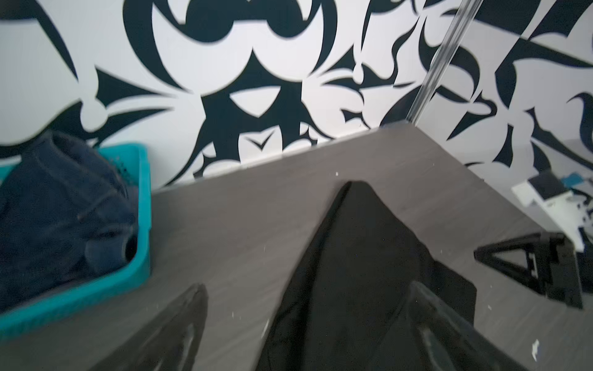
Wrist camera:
| measured depth of the spot at (302, 287) (centimetres) | 37.1 |
| the dark blue denim skirt located at (57, 206) depth from viewpoint (centimetres) | 35.5 |
| dist the dark blue denim skirt located at (57, 206) to the black skirt located at (359, 257) (centimetres) | 54.5 |
| point-to-point distance the spot at (195, 93)–the spot at (263, 84) (centimetres) | 14.0 |
| depth of the spot at (139, 221) (centimetres) | 30.8 |
| the black skirt located at (359, 257) distance from lens (centimetres) | 41.7 |
| depth to the spot at (195, 93) (centimetres) | 41.3 |
